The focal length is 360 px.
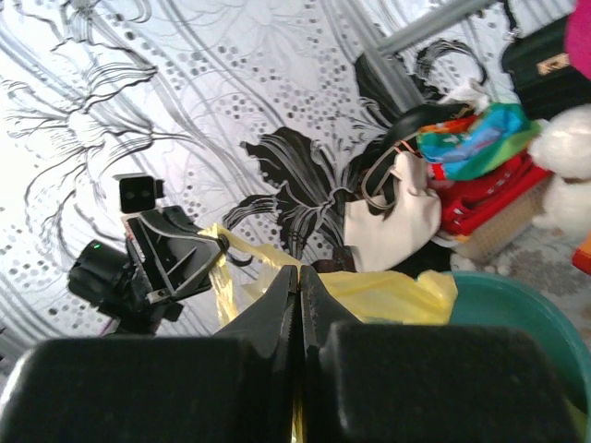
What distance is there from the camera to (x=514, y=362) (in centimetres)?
3.3

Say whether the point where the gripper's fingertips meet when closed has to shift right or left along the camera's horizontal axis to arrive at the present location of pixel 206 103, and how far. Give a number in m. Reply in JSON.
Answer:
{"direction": "left", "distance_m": 0.200}

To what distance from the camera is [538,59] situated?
53.1 cm

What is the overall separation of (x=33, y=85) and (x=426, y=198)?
785 millimetres

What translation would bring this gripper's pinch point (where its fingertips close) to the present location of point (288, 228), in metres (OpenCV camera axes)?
(-0.021, -0.014, 0.760)

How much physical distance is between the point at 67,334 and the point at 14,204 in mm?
295

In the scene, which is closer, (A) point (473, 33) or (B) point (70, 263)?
(A) point (473, 33)

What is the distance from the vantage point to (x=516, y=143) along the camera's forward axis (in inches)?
26.64

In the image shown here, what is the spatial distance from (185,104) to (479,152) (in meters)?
0.615

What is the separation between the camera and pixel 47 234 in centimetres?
73.0

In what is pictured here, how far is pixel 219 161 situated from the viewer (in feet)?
2.699

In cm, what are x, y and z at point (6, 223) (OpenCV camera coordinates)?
(-57.6, -0.6, 70.4)

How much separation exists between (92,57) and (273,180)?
0.449 metres

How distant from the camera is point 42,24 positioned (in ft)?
2.207

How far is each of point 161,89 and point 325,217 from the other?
48.5 centimetres

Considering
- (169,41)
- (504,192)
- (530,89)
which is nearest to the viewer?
(530,89)

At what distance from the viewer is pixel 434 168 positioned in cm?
72.3

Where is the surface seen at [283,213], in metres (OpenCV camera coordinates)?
(-0.035, -0.032, 0.898)

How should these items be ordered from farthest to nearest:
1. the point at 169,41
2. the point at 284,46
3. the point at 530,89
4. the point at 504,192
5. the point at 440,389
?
the point at 284,46, the point at 169,41, the point at 504,192, the point at 530,89, the point at 440,389

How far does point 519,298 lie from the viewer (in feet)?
1.235

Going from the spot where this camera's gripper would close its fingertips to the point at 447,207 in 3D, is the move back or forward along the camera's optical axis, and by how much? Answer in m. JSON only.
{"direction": "forward", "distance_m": 0.532}

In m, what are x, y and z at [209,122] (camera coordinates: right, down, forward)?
(-0.196, -0.233, 0.801)

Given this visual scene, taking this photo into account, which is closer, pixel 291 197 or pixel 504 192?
pixel 504 192

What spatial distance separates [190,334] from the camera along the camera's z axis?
869mm

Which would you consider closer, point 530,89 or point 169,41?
point 530,89

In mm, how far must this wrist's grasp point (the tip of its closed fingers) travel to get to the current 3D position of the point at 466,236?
576

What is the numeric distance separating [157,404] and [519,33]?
71.7 cm
